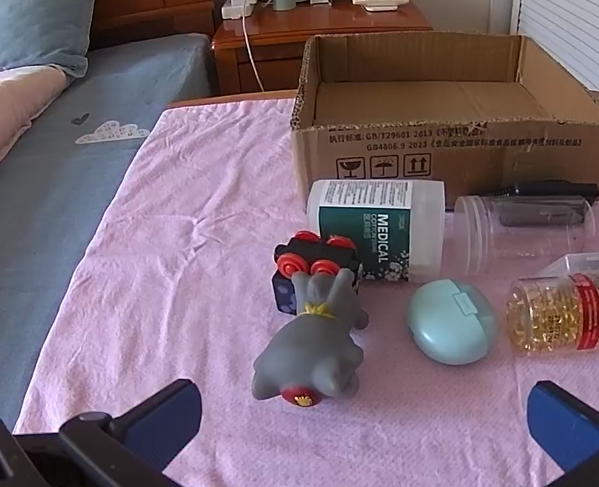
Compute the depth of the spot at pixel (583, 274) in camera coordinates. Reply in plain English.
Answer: The camera sees the spot at pixel (583, 274) at a depth of 25.7 centimetres.
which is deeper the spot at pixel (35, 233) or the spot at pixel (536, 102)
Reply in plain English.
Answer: Between the spot at pixel (35, 233) and the spot at pixel (536, 102), the more distant from the lens is the spot at pixel (35, 233).
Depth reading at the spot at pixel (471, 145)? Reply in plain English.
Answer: The spot at pixel (471, 145) sits 34.4 centimetres from the camera.
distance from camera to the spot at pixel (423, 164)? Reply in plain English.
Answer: Relative to the camera, the spot at pixel (423, 164) sits at a depth of 35.6 centimetres.
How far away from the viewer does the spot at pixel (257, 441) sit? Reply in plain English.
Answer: The depth at the spot at pixel (257, 441) is 25.1 centimetres.
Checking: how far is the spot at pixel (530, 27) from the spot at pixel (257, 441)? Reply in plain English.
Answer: The Euclidean distance from the spot at pixel (530, 27) to the spot at pixel (257, 441) measures 135.4 centimetres.
